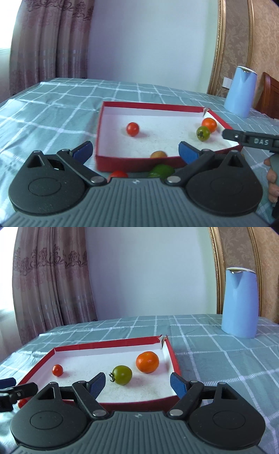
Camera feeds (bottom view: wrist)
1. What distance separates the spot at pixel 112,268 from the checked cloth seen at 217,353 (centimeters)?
119.7 cm.
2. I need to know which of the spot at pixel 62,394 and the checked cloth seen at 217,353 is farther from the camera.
The checked cloth seen at 217,353.
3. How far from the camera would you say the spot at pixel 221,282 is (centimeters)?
70.3 cm.
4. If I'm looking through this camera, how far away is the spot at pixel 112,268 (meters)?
1.100 m.
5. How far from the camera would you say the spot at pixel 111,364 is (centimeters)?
28.4 cm.
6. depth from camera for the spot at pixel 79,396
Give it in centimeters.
7.0 cm.
